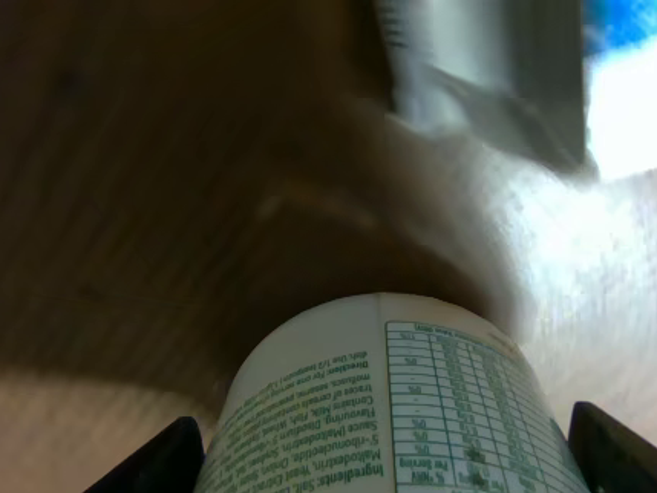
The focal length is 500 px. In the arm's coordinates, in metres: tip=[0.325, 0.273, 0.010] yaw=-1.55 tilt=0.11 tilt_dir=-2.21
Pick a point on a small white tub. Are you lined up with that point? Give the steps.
Small white tub: pixel (391, 400)
Spot straight below the gripper: (371, 383)
Error right in the picture ~ 0.002 m
Error up in the picture ~ 0.026 m (as if seen from straight overhead; perspective puts the point's pixel below the landing spot)
Picture right, in the arm's axes = (cos(yaw), sin(yaw)) = (cos(-1.55), sin(-1.55)) = (0.021, -1.000)
Picture up, in the arm's axes = (-sin(yaw), cos(yaw)) = (1.000, 0.021)
Move = error right * picture right + error up * picture up = 0.002 * (0.021, -1.000) + 0.026 * (1.000, 0.021) = (0.026, -0.001) m
New position = tip + move = (0.325, 0.273) + (0.026, -0.001) = (0.351, 0.272) m
Length of the move = sqrt(0.026**2 + (-0.001)**2) = 0.026 m
Lined up (within 0.02 m)? 0.026 >= 0.02, so no
